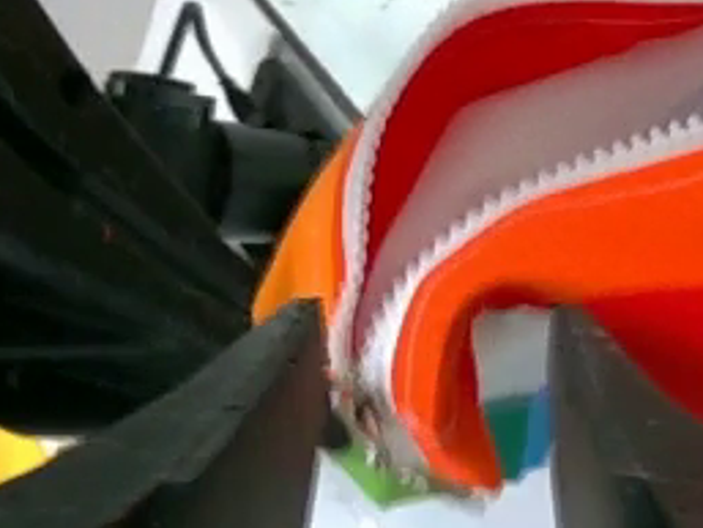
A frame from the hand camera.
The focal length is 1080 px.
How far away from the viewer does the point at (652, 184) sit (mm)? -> 164 mm.
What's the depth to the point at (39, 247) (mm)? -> 196 mm.
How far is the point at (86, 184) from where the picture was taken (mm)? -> 203 mm.
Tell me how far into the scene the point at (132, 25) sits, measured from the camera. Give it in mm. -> 826 mm.
